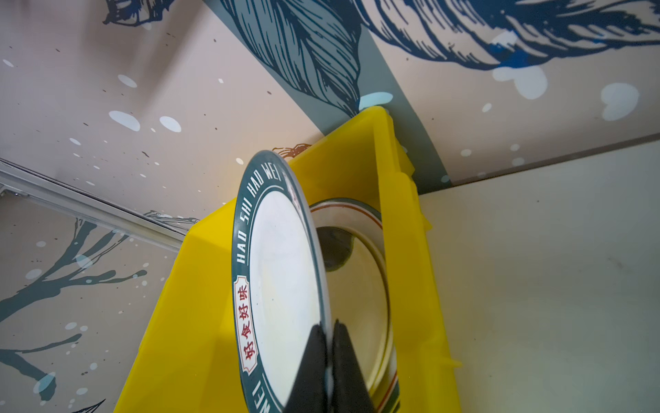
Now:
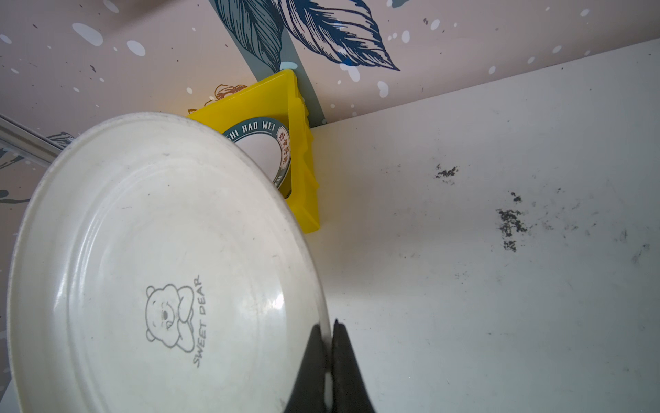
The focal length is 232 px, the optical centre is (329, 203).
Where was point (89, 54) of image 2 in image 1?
[136, 140]
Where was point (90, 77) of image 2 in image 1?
[147, 162]
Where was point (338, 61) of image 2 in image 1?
[490, 65]
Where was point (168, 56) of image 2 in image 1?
[204, 126]
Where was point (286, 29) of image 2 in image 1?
[366, 31]
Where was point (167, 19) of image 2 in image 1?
[187, 77]
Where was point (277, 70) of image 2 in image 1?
[356, 112]
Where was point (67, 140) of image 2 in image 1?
[158, 216]
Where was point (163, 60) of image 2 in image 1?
[201, 131]
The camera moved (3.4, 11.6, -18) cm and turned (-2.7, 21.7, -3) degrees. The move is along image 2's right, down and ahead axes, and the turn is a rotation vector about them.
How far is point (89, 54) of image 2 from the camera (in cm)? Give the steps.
Match in image 1: (136, 140)
Lens distortion: small, but non-square pixels can throw off triangulation
Estimated depth ≈ 36.7 cm
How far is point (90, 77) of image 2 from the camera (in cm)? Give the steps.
Match in image 1: (147, 162)
Lens distortion: small, but non-square pixels can throw off triangulation
Estimated depth ≈ 39.8 cm
